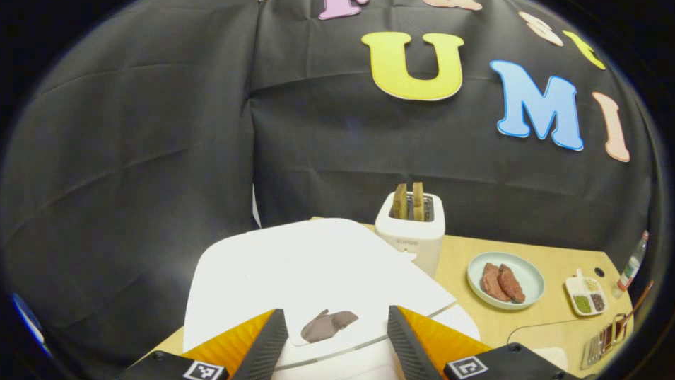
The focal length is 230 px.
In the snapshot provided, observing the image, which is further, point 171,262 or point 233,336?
point 171,262

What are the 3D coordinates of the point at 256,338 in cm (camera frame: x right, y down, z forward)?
(-4.5, 9.2, 9.3)

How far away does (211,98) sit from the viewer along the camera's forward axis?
749 mm

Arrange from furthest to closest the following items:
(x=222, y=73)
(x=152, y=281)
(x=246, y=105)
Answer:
(x=246, y=105) > (x=222, y=73) > (x=152, y=281)

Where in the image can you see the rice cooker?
(329,290)

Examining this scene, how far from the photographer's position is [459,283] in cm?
43.6

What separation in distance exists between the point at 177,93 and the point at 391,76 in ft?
2.479

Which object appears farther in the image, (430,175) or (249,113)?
(249,113)

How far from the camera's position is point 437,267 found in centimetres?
50.7

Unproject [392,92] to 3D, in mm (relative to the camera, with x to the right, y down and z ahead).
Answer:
(180, -368, 664)

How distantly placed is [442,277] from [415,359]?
1.553 ft

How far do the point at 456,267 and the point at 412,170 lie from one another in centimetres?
37.4

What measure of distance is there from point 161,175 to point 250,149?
436 millimetres

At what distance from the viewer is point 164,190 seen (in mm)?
623

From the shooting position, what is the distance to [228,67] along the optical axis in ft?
2.558

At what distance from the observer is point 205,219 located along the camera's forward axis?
790mm

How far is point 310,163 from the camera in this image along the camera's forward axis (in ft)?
2.818

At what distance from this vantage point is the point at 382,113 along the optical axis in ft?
2.309
